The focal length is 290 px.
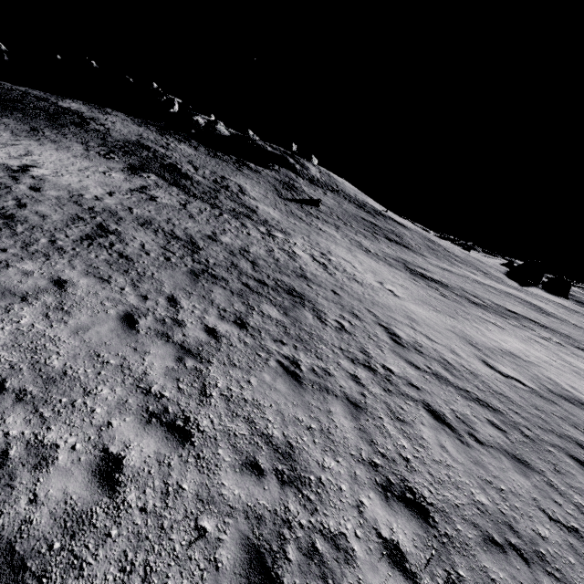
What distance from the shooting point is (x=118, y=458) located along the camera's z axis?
159 inches

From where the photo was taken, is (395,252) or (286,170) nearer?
(395,252)

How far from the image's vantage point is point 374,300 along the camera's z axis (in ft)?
51.6

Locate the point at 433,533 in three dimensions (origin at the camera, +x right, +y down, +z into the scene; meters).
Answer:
(2.22, 3.78, 4.58)

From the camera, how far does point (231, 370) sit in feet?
21.6

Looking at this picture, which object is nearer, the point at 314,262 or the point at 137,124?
the point at 314,262

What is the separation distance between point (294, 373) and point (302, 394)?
2.41 feet

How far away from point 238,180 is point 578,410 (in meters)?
36.8

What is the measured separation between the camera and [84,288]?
25.3 feet

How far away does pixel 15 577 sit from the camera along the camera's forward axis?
2.76m

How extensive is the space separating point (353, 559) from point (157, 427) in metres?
3.37

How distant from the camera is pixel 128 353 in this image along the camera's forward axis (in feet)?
19.7

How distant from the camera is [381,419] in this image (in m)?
6.72

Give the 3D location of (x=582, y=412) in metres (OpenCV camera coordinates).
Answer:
(10.89, 4.53, 10.95)

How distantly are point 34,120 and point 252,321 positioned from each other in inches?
1330

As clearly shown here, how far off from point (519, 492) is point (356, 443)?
3613mm

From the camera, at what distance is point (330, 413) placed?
6316 mm

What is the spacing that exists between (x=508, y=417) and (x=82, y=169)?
26776 mm

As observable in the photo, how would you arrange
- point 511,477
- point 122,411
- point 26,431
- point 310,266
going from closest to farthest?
point 26,431, point 122,411, point 511,477, point 310,266

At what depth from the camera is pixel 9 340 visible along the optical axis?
5.30 metres

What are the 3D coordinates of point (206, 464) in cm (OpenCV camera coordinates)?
(-128, 258, 439)

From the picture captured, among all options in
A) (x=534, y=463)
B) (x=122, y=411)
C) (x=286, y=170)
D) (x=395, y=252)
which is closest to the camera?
(x=122, y=411)
